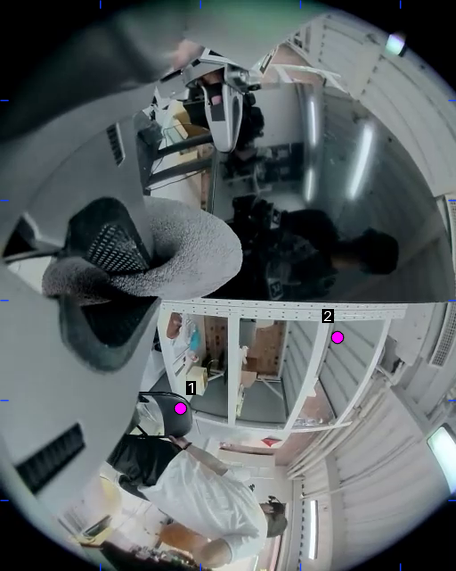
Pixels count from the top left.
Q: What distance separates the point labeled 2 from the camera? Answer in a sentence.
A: Its depth is about 38.7 inches.
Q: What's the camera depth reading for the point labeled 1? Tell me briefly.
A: 25.8 inches, roughly.
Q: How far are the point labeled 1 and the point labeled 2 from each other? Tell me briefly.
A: About 54.3 inches apart.
